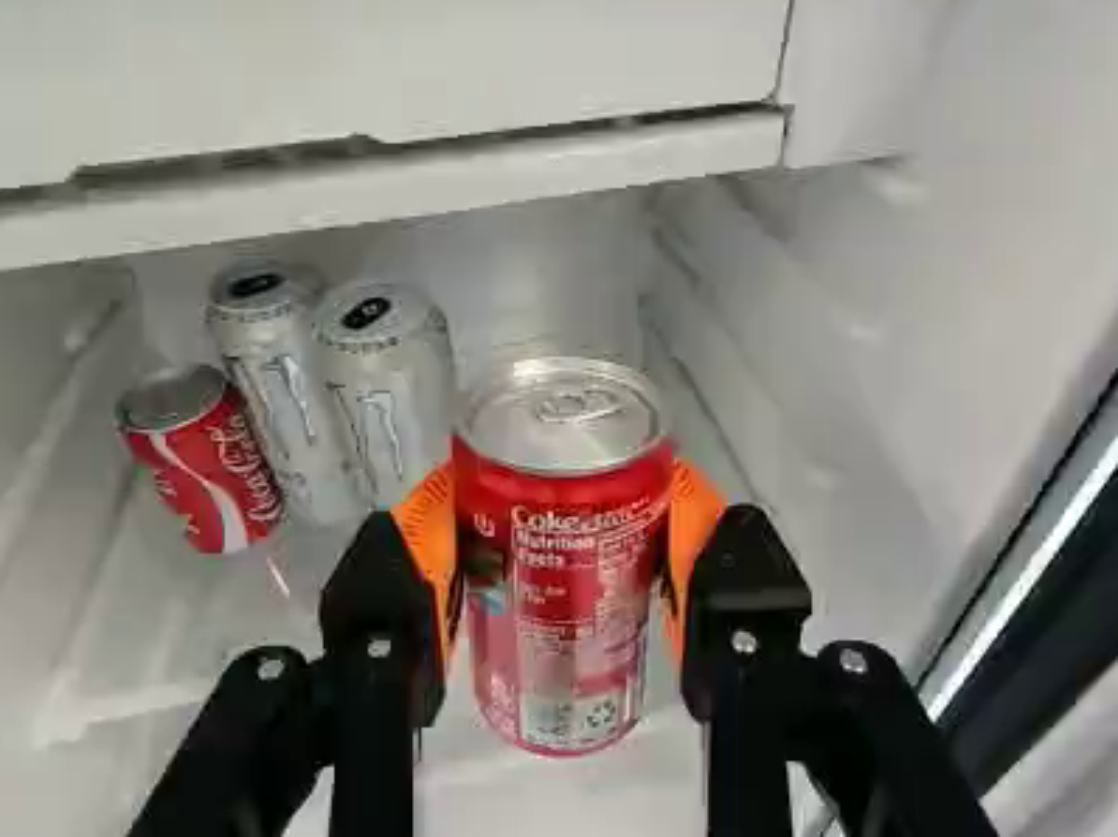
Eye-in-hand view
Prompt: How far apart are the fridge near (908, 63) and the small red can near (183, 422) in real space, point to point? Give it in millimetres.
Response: Close to 352 mm.

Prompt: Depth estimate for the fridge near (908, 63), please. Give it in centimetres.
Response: It's roughly 21.4 cm from the lens.

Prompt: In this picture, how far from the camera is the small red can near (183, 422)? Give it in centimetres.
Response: Looks like 34.2 cm.

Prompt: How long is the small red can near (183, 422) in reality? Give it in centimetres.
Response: About 10.9 cm.

